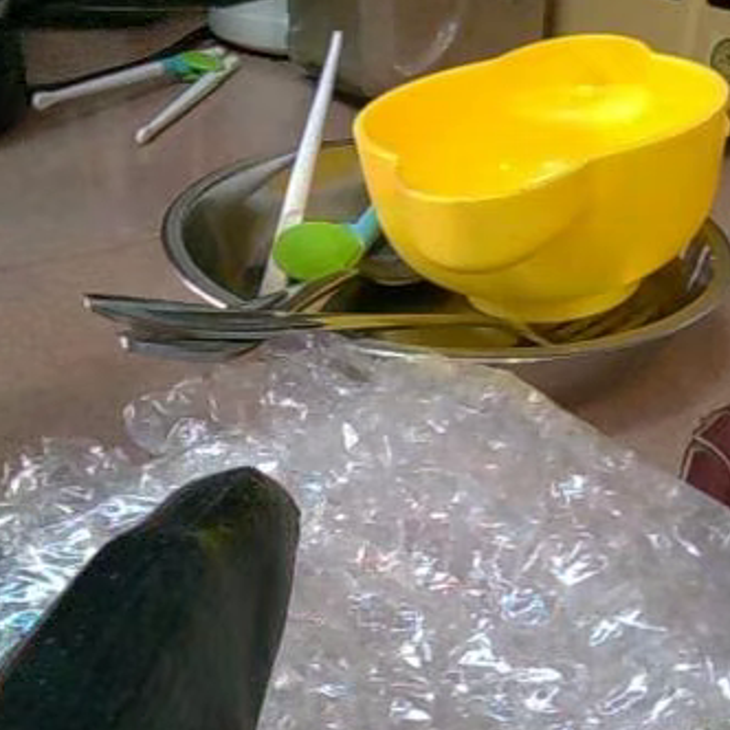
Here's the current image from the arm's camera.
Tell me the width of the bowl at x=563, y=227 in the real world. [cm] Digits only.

9.4

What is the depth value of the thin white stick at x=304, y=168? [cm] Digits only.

27.7

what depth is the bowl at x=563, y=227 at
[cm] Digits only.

21.5

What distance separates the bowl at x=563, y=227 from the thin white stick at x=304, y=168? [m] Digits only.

0.105

